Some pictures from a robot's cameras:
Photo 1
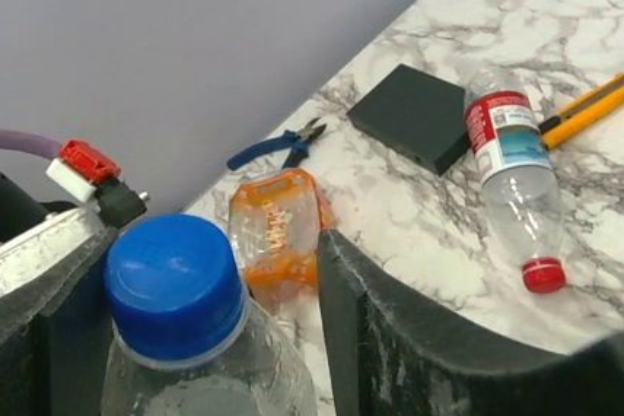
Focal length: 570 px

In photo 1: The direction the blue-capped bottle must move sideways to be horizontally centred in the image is right.
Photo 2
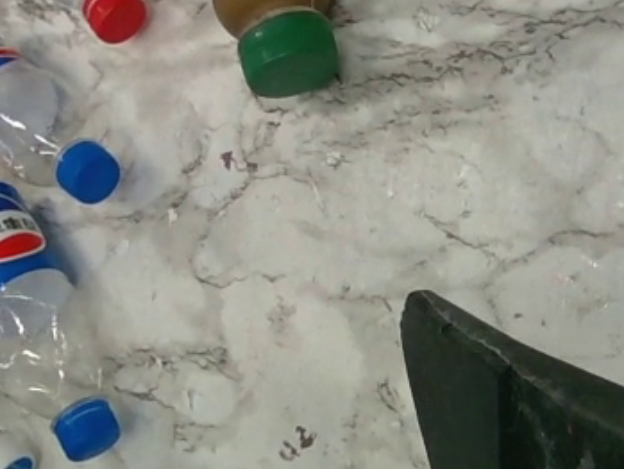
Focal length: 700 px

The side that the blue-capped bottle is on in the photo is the left.
